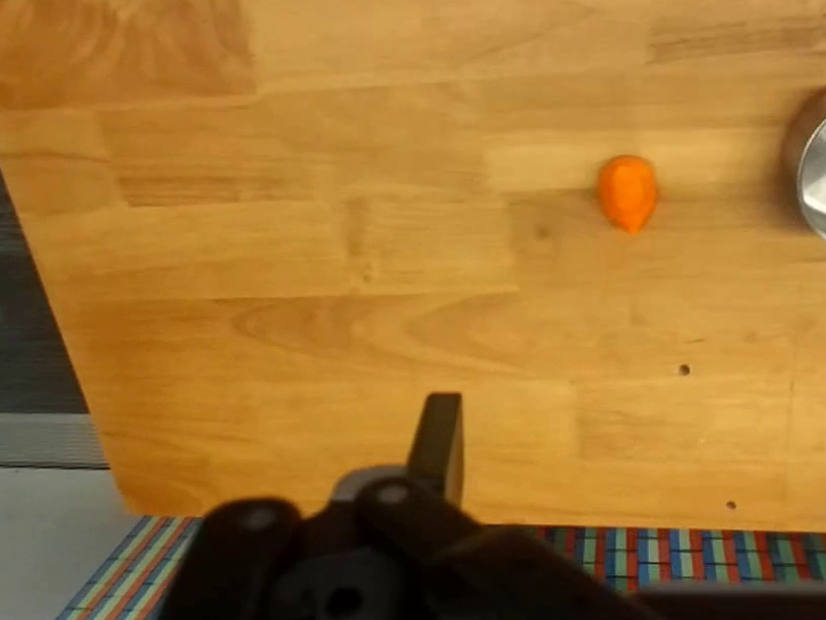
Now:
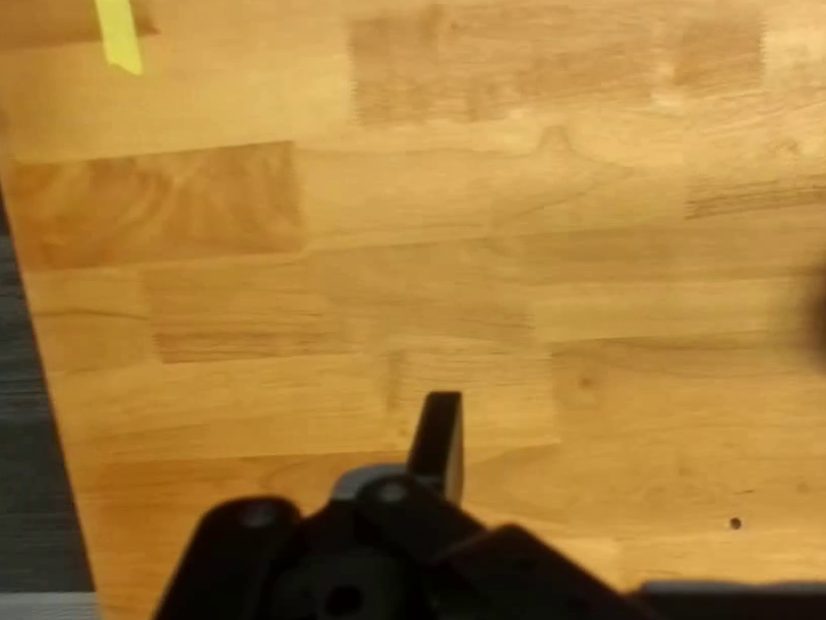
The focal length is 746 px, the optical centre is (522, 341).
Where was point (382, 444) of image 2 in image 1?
[348, 289]
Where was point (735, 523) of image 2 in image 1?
[684, 370]
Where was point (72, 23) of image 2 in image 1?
out of view
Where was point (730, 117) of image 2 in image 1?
out of view
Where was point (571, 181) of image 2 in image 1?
[528, 21]
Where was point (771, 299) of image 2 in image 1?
[729, 151]
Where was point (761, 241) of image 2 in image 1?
[723, 89]
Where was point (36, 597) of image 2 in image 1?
[62, 418]
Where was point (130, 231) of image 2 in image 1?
[81, 69]
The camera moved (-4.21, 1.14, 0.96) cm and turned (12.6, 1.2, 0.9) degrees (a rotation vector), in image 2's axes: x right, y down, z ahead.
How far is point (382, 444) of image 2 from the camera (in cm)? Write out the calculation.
Same point in image 1: (348, 289)
Lens distortion: small
Corrected for the turn = (348, 289) rotated by (-12.6, -1.2, -0.9) degrees = (330, 457)
Disparity in x = 330 - 382 = -52 px
Pixels from centre = 330 - 522 = -192 px
Depth = (focal length * move right - pixels from centre * move ahead) / disparity = (746 * (-4.21) - (-192) * 0.96) / (-52) = (-3140.66 - (-184.32)) / (-52) = -2956.34 / (-52) = 56.9 cm
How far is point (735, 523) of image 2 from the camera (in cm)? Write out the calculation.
Same point in image 1: (684, 370)
Lens distortion: small
Corrected for the turn = (684, 370) rotated by (-12.6, -1.2, -0.9) degrees = (675, 535)
Disparity in x = 675 - 735 = -60 px
Pixels from centre = 675 - 522 = 153 px
Depth = (focal length * move right - pixels from centre * move ahead) / disparity = (746 * (-4.21) - 153 * 0.96) / (-60) = (-3140.66 - 146.88) / (-60) = -3287.54 / (-60) = 54.8 cm
